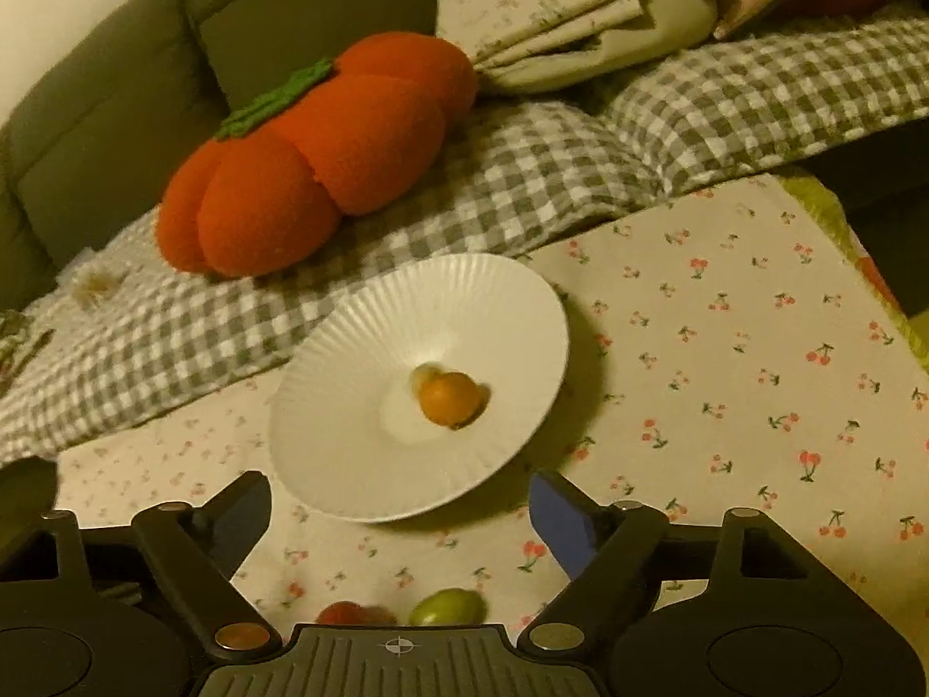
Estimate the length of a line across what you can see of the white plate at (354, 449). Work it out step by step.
True size ≈ 20.7 cm
Edge pixels: (303, 503), (534, 272)
Size in the image = √((534 − 303)² + (503 − 272)²) = 327 px
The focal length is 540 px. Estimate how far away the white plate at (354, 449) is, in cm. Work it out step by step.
Depth = focal length × true size / size in the image = 540 × 20.7 / 327 = 34.2 cm
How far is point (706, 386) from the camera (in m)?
0.27
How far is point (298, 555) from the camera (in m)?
0.33
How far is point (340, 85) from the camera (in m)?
0.43
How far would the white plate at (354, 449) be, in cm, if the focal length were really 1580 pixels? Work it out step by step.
Depth = focal length × true size / size in the image = 1580 × 20.7 / 327 = 100.0 cm
